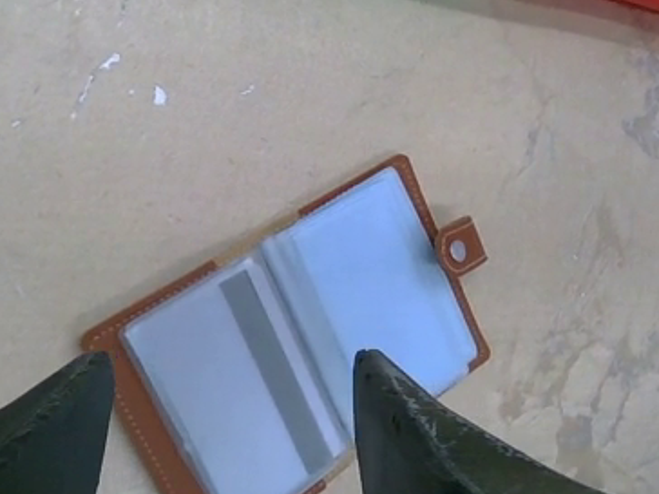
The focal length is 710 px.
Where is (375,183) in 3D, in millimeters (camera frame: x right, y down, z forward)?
(19, -26, 297)

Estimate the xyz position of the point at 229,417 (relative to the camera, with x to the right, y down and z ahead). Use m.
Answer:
(-0.038, 0.064, 0.262)

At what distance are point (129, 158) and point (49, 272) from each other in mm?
51

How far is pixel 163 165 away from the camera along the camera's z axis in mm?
263

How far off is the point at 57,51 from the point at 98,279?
83 millimetres

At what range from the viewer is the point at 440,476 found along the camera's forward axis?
83mm

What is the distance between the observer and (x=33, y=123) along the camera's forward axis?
240mm

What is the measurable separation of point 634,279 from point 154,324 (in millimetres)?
266

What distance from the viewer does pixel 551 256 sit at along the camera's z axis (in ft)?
1.181

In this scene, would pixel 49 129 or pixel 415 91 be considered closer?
pixel 49 129

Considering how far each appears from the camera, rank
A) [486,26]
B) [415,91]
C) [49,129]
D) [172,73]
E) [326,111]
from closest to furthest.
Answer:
[49,129] → [172,73] → [326,111] → [415,91] → [486,26]

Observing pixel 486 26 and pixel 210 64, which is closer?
pixel 210 64

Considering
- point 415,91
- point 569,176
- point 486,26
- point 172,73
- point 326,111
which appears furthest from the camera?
point 569,176

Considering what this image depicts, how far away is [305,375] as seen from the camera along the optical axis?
27.9 cm

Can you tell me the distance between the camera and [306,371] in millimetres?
280

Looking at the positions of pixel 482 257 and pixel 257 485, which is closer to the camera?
pixel 257 485

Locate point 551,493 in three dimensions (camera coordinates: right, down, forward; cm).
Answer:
(2.4, 2.7, 7.8)

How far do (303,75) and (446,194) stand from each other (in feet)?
0.286

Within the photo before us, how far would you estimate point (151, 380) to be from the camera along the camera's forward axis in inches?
9.69

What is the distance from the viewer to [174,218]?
26.5 centimetres

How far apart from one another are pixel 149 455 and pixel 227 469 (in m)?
0.030

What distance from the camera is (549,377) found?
0.356m

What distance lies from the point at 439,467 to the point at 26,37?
0.721ft
